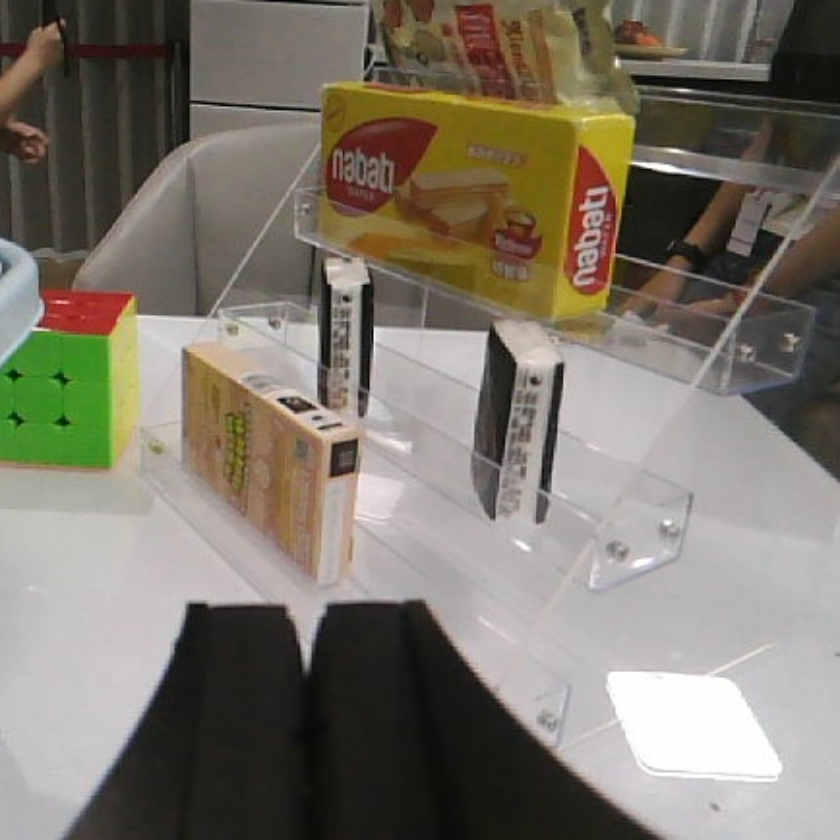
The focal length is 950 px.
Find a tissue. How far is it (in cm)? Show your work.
Position in the image: (521, 419)
Opposite edges: (506, 517), (527, 324)
Apparent size = √((527 - 506)² + (517 - 324)²) = 194 px
Physical size ≈ 8.2 cm
Depth = focal length × physical size / apparent size = 950 × 8.2 / 194 = 40.2 cm
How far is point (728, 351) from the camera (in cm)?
38.3
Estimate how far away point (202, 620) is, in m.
0.108
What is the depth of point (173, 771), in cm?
8.3
